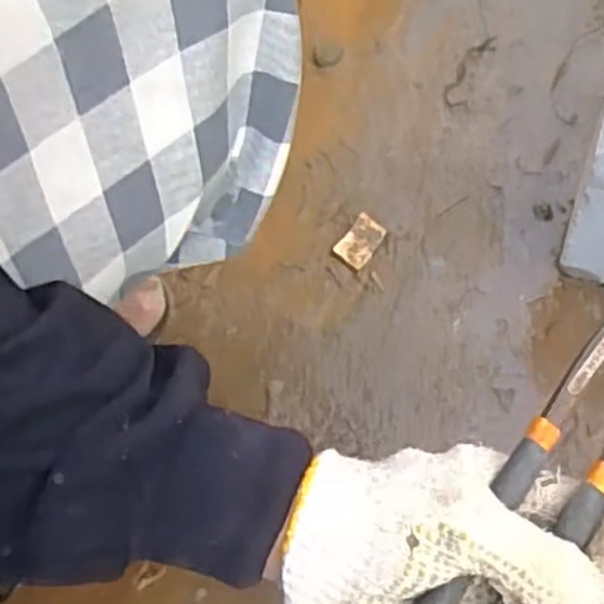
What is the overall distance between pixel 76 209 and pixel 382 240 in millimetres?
315

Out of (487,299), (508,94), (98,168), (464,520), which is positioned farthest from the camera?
(508,94)

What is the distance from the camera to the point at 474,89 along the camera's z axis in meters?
0.668

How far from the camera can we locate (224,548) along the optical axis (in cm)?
32.1

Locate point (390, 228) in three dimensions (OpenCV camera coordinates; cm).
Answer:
(6.7, -5.6, 62.2)

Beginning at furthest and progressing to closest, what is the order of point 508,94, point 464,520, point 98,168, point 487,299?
1. point 508,94
2. point 487,299
3. point 98,168
4. point 464,520

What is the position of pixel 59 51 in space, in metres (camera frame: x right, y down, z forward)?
(-0.087, -0.092, 0.316)

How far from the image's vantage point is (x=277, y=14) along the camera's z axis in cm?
34.1

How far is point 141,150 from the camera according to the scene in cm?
33.3

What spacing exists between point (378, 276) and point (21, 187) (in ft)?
1.056

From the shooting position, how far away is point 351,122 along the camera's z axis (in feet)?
2.236

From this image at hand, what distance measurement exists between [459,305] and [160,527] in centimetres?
33.1

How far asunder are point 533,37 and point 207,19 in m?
0.447

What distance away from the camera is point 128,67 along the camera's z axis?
0.322 metres

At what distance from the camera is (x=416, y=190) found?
0.635 m

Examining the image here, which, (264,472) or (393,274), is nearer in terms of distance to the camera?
(264,472)

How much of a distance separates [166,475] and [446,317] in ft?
1.052

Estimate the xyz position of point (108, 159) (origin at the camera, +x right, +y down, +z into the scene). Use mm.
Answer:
(-74, -56, 333)

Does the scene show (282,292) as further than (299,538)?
Yes

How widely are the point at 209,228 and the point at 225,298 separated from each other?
0.736 feet

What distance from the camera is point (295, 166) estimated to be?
67.9 centimetres

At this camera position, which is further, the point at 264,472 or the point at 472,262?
the point at 472,262

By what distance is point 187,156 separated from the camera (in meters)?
0.345
